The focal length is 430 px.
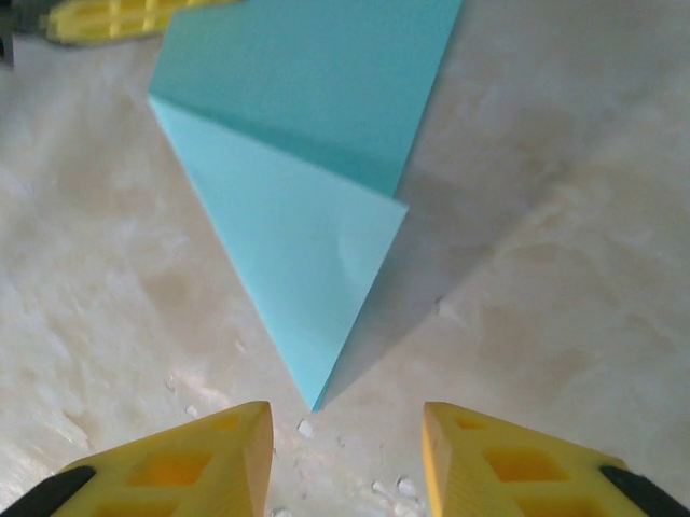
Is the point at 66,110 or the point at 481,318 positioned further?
the point at 66,110

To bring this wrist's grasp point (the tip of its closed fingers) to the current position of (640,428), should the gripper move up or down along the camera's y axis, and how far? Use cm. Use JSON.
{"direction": "down", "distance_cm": 2.4}

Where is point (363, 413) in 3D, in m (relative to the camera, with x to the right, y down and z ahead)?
(0.008, 0.062, 0.176)

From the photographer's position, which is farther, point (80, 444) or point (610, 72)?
point (80, 444)

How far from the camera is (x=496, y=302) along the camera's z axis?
0.549 feet

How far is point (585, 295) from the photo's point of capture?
16.0cm

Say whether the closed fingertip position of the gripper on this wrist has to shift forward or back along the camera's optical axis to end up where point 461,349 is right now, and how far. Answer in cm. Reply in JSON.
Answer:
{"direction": "forward", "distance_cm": 7.6}

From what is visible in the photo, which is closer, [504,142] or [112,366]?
[504,142]

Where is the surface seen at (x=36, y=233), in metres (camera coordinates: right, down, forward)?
(-0.167, -0.016, 0.227)

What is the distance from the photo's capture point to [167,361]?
0.657 feet

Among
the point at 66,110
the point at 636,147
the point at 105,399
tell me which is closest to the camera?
the point at 636,147

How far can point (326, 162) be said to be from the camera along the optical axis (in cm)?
18.6

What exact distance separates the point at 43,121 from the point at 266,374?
0.623 feet

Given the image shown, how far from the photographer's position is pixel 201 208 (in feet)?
0.667

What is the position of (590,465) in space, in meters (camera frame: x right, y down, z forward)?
(0.037, 0.031, 0.064)

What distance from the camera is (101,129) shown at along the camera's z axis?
22.2cm

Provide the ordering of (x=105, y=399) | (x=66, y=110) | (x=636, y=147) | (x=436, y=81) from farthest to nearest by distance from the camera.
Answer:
(x=66, y=110) > (x=105, y=399) > (x=436, y=81) > (x=636, y=147)

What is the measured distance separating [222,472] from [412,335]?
0.393 feet

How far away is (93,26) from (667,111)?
0.203 m

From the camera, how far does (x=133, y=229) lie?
0.212 meters

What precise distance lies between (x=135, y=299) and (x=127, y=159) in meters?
0.072

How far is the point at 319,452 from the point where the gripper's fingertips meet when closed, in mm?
97

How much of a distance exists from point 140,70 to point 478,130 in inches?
6.85

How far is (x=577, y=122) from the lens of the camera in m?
0.166

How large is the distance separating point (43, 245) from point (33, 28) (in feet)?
0.449

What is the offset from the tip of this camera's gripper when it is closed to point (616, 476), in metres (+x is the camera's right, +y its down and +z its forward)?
(0.039, -0.004, -0.032)

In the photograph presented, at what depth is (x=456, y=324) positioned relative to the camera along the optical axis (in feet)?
0.559
